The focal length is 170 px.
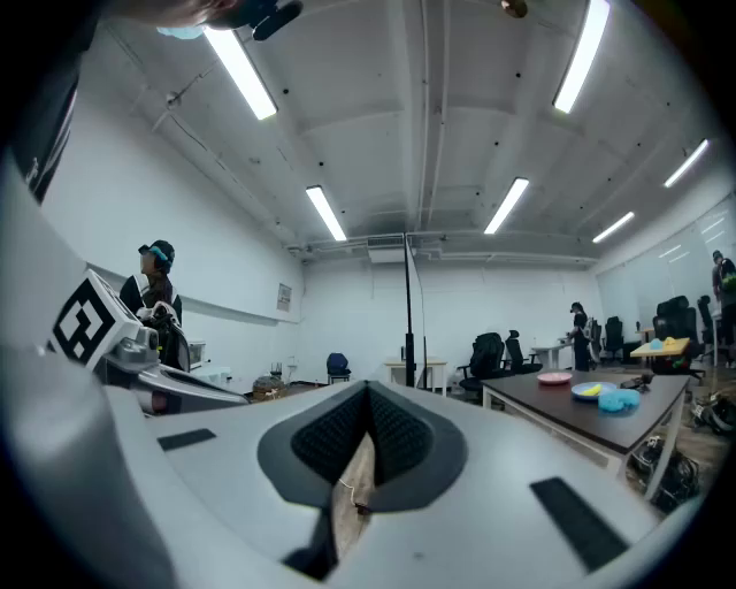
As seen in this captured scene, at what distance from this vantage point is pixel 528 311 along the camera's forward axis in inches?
128.75

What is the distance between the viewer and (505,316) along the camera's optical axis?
337.0cm

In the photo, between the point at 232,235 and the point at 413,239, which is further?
the point at 413,239

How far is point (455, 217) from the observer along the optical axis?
11.586 ft

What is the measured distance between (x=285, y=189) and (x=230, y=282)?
177.1 centimetres

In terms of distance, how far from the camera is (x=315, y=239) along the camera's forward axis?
3.915 meters

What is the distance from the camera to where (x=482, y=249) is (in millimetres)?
3755

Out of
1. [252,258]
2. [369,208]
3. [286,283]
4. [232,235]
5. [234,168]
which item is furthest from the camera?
[286,283]

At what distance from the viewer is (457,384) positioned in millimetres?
3157

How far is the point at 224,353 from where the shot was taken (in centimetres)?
218.7

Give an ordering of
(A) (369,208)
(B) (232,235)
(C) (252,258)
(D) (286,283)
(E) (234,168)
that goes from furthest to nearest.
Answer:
1. (D) (286,283)
2. (A) (369,208)
3. (C) (252,258)
4. (B) (232,235)
5. (E) (234,168)

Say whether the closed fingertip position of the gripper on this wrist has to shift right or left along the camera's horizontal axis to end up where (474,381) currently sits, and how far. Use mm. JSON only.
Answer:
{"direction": "right", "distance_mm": 1599}

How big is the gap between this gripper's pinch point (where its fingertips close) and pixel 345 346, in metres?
3.944

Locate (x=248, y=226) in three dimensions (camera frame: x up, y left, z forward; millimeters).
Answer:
(1218, 2178, 2619)

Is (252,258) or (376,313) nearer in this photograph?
(252,258)

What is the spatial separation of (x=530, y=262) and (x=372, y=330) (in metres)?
4.441

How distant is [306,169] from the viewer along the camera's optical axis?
223.8 centimetres

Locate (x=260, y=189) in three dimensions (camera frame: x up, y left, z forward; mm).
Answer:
(1708, 1794, 2294)

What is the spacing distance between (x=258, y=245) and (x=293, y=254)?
1170 millimetres

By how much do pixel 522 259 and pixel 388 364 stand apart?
407.8 cm

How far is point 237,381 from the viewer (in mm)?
2332

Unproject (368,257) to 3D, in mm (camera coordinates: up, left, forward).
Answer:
(932, 52, 4314)

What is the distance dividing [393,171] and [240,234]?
2738 millimetres

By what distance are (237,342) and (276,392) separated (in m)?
1.155

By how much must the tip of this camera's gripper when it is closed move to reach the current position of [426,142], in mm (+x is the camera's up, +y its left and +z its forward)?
(1908, -683, 1556)

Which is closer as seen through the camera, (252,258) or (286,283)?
(252,258)

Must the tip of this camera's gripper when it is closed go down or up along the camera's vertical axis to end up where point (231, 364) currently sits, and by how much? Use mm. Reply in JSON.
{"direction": "down", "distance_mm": 1098}
